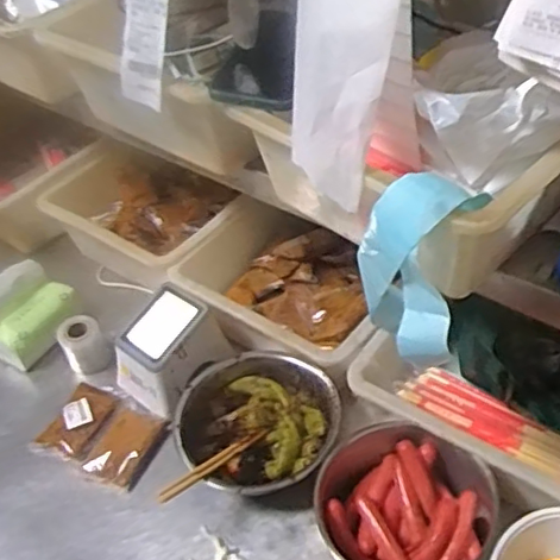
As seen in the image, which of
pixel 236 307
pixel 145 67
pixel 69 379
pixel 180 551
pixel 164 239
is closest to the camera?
pixel 145 67

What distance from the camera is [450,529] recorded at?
68.2 centimetres

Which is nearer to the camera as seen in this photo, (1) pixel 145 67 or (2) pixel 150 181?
(1) pixel 145 67

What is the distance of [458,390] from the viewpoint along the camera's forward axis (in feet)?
2.63

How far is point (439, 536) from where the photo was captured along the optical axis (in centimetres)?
67.6

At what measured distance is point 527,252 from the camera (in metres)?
0.59

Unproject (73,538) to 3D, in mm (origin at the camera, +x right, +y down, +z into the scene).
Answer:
(-227, 283, 782)

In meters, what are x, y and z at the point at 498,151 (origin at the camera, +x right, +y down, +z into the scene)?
(0.172, -0.101, 0.540)

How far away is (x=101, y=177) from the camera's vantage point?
1110 mm

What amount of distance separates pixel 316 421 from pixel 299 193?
0.952 feet

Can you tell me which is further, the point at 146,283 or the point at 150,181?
the point at 150,181

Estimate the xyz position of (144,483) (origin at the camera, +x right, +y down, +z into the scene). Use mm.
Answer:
(-154, 232, 810)

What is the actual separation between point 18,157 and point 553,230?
1077 millimetres

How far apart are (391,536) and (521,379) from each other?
0.747 ft

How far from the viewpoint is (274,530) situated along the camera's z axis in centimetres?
74.4

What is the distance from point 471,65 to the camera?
0.53 metres

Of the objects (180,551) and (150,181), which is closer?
(180,551)

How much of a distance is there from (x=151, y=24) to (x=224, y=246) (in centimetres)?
37.8

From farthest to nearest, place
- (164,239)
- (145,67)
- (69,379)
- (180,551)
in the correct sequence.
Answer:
1. (164,239)
2. (69,379)
3. (180,551)
4. (145,67)

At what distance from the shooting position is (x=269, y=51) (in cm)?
62.4

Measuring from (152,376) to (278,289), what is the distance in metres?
0.22

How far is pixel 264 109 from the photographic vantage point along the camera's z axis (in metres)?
0.58

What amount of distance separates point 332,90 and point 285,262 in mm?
481
